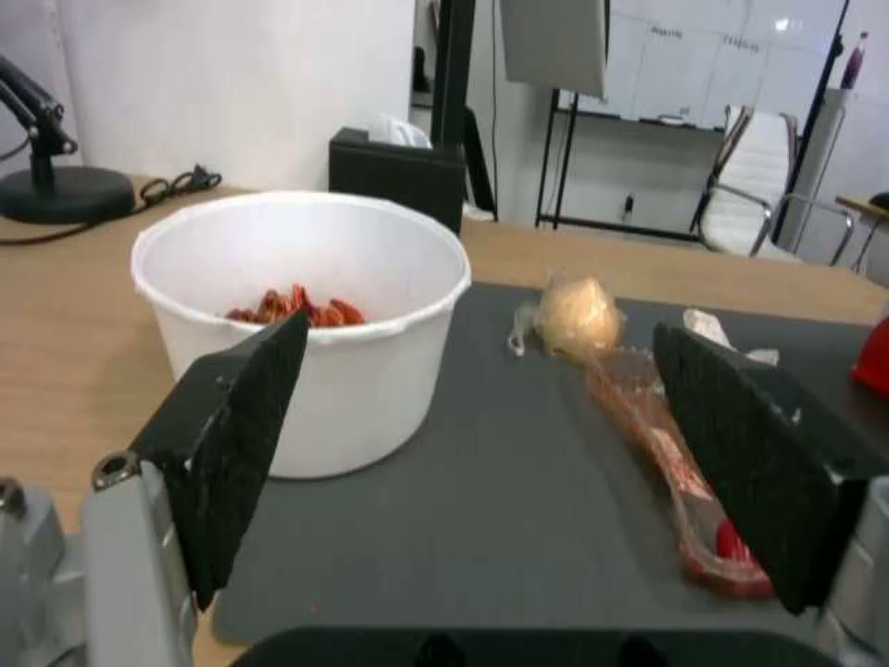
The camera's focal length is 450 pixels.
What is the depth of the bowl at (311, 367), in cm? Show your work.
Actual size ≈ 22.3 cm
Opposite edges: (291, 192), (324, 475)
Apparent size = √((324 − 291)² + (475 − 192)²) = 285 px
Depth = focal length × actual size ÷ apparent size = 450 × 22.3 ÷ 285 = 35.2 cm
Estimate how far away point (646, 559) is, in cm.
27.8
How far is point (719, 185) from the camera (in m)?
2.229
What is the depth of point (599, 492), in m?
0.315
